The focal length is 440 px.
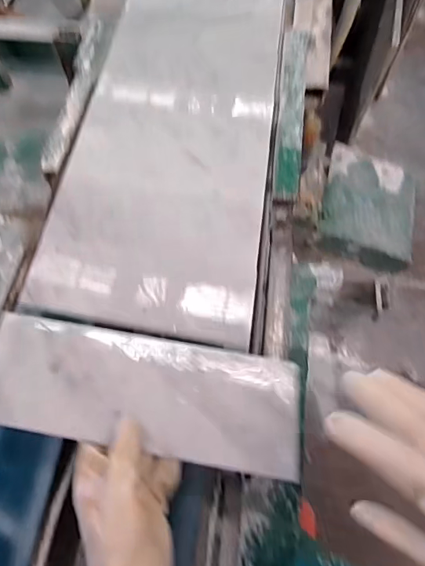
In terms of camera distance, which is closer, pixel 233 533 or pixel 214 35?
pixel 233 533

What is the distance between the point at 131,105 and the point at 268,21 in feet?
1.000

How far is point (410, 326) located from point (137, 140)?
1.010 meters

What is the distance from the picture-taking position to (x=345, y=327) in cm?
130.5

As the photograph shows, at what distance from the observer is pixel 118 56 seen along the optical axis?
0.706 m

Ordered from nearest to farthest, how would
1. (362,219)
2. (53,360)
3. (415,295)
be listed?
(53,360)
(362,219)
(415,295)

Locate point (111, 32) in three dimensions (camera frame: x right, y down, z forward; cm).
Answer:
(-19.0, -47.8, 75.0)

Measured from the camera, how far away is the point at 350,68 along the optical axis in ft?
4.900

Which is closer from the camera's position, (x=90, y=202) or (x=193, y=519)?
(x=193, y=519)

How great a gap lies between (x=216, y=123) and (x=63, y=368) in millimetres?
421

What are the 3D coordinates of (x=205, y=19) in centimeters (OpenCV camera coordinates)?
(-1.1, -48.2, 73.4)

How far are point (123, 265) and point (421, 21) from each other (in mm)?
1753

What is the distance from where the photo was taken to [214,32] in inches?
28.63

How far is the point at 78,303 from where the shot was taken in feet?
1.841

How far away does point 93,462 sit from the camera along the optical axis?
40.3 cm

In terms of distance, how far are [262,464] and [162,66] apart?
23.89 inches

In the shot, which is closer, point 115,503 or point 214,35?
point 115,503

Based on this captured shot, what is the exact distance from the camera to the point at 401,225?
1.066m

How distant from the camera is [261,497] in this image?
531 mm

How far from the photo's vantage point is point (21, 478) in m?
0.509

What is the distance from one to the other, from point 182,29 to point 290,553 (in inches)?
30.32

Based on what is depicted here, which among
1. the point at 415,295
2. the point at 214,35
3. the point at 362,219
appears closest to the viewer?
the point at 214,35

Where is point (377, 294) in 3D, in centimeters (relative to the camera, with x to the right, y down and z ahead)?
(38.5, 1.7, 112.1)
